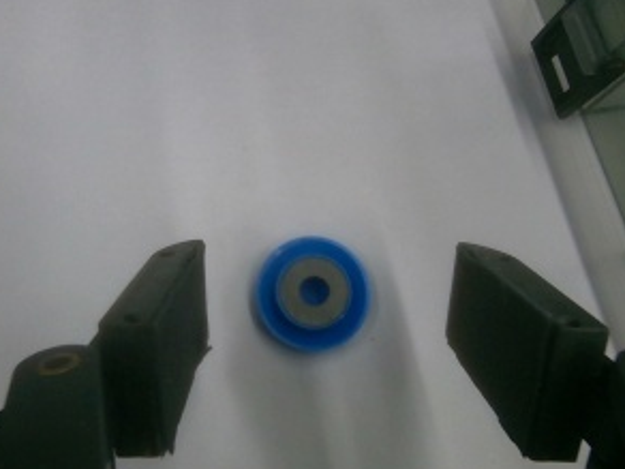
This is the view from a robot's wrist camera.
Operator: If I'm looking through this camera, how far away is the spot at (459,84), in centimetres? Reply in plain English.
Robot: The camera is separated from the spot at (459,84) by 14.9 cm.
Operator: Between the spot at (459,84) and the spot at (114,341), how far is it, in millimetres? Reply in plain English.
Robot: The straight-line distance between the spot at (114,341) and the spot at (459,84) is 130 mm.
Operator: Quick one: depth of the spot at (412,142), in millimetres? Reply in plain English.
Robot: The z-distance from the camera to the spot at (412,142) is 142 mm.
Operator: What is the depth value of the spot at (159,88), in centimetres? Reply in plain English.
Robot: The spot at (159,88) lies at roughly 13.7 cm from the camera.
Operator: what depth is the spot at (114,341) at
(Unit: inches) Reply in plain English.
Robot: From where the picture was taken, the spot at (114,341) is about 2.4 in away.
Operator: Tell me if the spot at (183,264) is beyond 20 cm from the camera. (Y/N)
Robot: N.
